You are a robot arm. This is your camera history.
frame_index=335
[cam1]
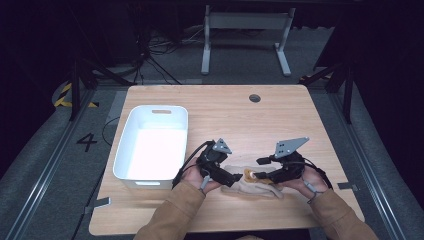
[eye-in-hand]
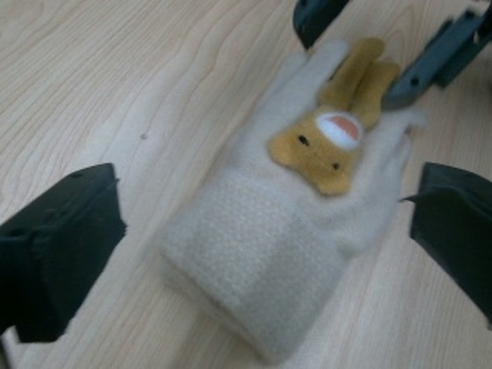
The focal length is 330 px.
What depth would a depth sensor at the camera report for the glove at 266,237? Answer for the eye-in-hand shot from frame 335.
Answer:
0.137 metres.
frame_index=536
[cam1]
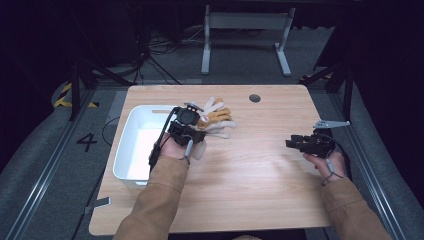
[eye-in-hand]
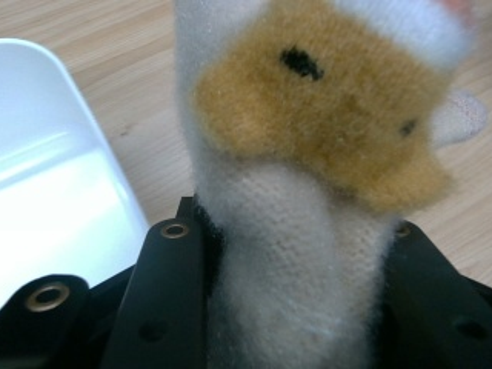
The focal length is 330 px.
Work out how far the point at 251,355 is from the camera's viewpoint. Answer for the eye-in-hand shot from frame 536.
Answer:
0.072 metres.
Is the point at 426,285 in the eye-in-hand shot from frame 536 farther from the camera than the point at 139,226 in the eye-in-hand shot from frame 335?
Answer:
No.
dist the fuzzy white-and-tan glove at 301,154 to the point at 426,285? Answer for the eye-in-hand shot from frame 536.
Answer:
0.034 metres.
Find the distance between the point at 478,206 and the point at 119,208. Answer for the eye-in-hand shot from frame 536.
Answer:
0.291 metres.
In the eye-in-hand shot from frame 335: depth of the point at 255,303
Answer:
0.134 metres.
